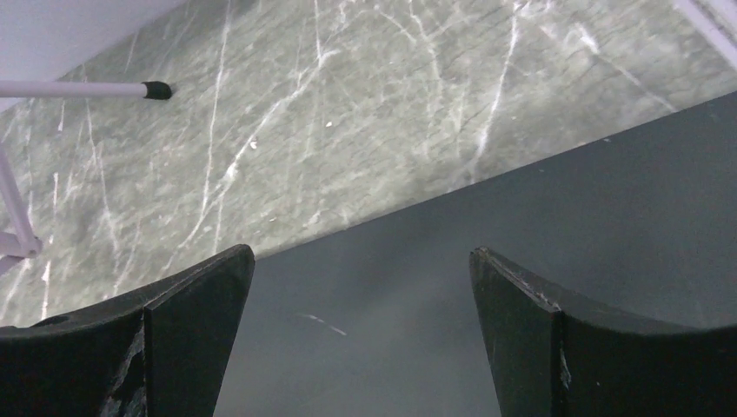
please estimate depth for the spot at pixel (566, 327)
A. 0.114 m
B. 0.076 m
B.
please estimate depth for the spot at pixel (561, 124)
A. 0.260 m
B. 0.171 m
A.
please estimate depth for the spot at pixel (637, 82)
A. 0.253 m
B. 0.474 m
A.
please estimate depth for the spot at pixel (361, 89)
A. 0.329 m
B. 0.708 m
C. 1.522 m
A.
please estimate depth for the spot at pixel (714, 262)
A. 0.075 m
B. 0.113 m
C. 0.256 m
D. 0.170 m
D.
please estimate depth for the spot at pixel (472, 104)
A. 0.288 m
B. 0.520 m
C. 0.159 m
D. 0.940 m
A.
